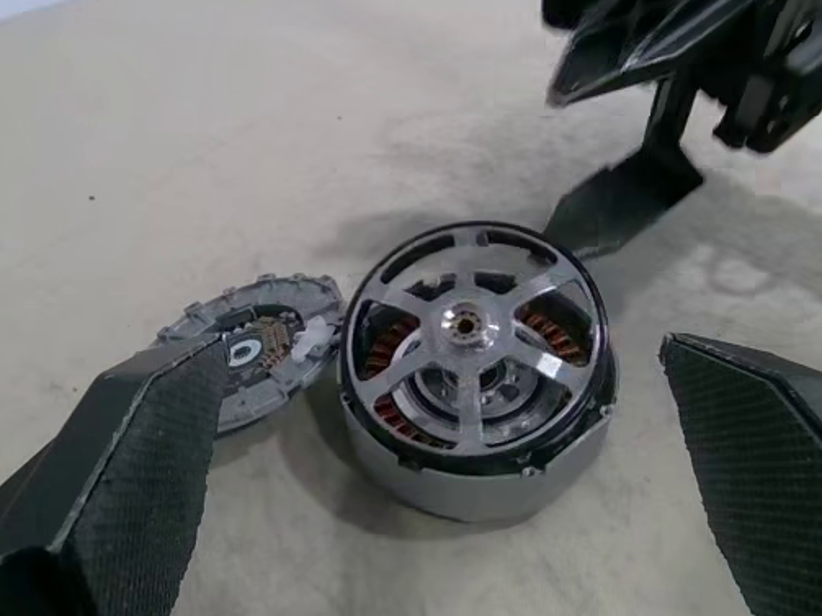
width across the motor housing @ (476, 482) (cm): 7.6
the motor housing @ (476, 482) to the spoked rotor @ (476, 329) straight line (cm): 4.6
